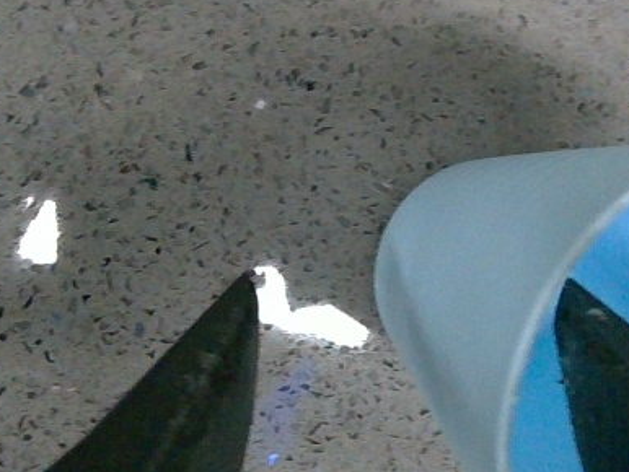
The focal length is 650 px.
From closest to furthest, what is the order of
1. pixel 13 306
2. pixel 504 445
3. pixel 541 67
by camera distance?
pixel 504 445
pixel 13 306
pixel 541 67

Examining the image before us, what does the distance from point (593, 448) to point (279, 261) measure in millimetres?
82

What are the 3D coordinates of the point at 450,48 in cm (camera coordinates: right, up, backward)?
(3.3, 4.6, -15.4)

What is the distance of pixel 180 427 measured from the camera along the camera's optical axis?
71mm

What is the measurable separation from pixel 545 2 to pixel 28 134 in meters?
0.126

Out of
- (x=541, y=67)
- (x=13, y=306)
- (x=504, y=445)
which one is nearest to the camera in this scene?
(x=504, y=445)

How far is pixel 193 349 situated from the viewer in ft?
0.272

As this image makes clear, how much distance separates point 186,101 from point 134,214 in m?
0.027

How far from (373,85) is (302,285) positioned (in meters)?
0.050

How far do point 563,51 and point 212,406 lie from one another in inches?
5.16

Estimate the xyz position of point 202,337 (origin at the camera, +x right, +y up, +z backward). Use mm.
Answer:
(-14, -13, -86)

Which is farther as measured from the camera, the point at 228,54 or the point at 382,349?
the point at 382,349

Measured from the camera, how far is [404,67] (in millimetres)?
152

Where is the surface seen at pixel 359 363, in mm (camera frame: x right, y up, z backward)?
(11, -31, -161)

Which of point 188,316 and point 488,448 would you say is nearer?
point 488,448

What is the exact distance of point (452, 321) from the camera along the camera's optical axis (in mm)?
101

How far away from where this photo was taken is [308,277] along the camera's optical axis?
6.09 inches

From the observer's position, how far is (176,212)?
0.145 m

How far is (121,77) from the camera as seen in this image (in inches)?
5.39

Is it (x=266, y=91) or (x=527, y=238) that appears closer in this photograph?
(x=527, y=238)

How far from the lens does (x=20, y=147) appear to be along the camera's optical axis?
13.5cm

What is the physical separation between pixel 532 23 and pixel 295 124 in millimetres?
66

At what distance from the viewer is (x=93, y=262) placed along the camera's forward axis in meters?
0.142
